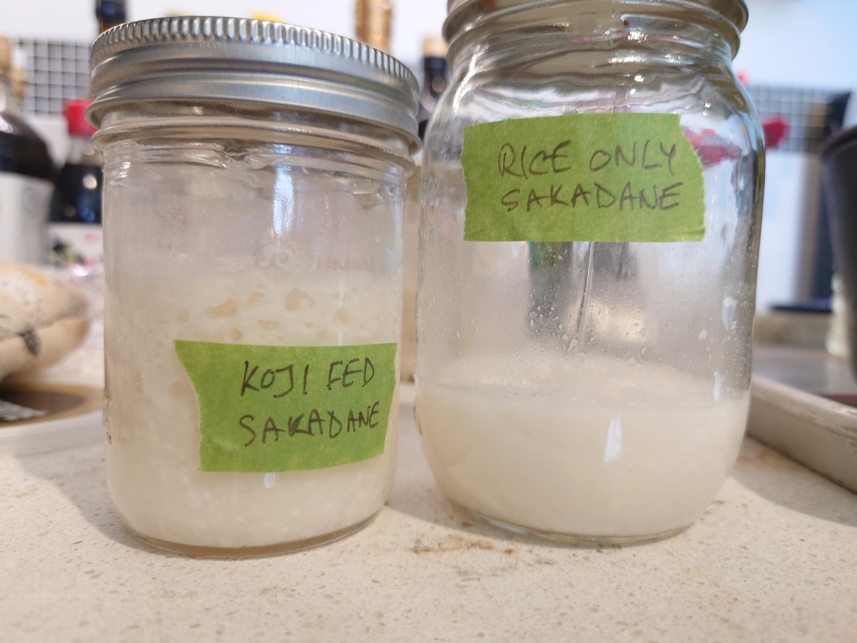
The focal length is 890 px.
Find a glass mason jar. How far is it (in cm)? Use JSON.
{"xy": [251, 279], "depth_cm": 22.8}
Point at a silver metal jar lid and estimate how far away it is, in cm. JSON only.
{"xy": [251, 70], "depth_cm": 22.3}
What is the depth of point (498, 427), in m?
0.25
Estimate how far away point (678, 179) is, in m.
0.24
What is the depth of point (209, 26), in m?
0.22
